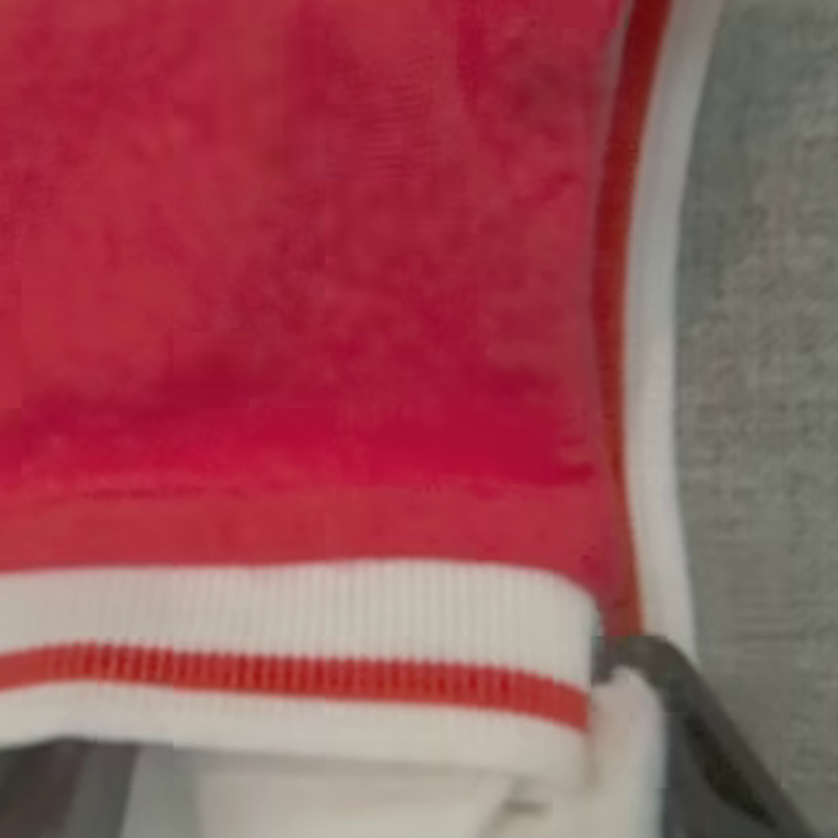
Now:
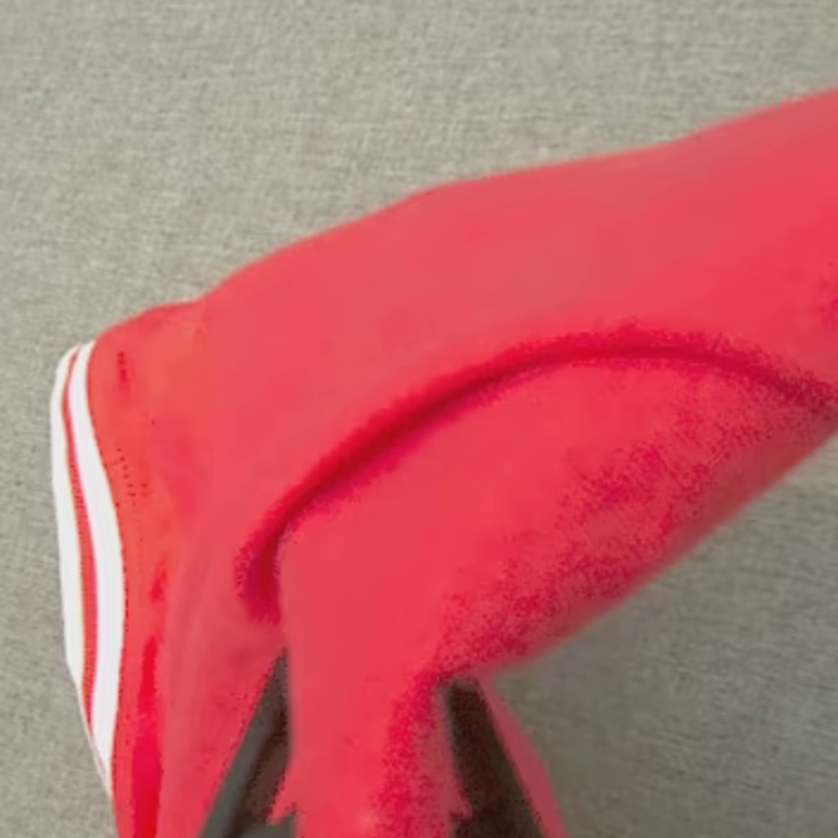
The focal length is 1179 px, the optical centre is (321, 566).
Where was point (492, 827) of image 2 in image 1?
on the gripper
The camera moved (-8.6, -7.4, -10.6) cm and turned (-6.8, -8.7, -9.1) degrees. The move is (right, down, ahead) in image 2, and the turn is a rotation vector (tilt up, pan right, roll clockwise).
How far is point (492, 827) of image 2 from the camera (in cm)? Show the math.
Match in image 1: it moves with the camera, so can't triangulate
Depth: about 8.2 cm
